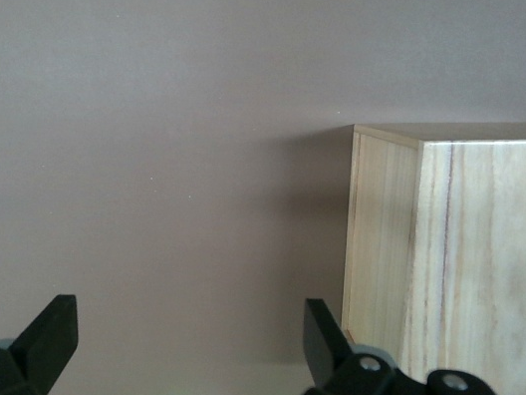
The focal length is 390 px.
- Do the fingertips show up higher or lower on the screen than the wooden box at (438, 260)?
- lower
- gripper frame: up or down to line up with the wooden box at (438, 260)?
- down
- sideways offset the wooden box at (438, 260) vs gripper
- 23.8 cm right
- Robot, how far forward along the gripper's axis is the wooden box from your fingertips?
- 22.4 cm
